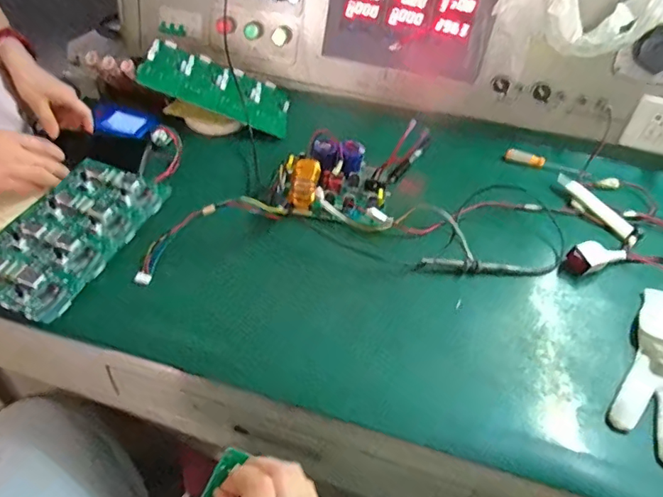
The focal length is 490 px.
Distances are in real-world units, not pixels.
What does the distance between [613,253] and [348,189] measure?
1.114 ft

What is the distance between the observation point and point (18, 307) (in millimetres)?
500

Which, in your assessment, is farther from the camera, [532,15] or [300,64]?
[300,64]

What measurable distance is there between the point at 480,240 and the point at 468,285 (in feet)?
0.29

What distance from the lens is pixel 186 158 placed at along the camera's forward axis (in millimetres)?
699

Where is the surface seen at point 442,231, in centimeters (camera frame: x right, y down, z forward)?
(14.3, -2.2, 65.5)

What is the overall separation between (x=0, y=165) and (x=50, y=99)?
0.480ft

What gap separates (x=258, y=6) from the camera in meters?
0.80

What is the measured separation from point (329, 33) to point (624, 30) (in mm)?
417

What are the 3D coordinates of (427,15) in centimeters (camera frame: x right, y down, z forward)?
(14.6, -35.8, 76.3)

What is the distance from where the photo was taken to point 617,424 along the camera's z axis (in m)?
0.50

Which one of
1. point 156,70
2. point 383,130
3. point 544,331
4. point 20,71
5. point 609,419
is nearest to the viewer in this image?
point 609,419

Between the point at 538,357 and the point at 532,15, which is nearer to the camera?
the point at 538,357

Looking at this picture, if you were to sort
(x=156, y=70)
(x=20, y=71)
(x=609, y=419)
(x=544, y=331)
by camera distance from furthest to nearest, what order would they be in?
(x=156, y=70)
(x=20, y=71)
(x=544, y=331)
(x=609, y=419)

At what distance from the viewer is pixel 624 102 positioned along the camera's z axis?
755mm

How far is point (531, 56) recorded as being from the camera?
0.76 meters

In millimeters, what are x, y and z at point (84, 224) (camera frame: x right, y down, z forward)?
(-297, -30, 572)

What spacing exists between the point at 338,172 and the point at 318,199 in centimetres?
6.1

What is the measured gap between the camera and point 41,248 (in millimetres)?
546

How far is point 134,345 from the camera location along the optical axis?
51.7 cm

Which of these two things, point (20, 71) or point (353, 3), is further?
point (353, 3)

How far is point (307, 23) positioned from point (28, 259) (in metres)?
0.56

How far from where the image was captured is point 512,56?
76.8 cm
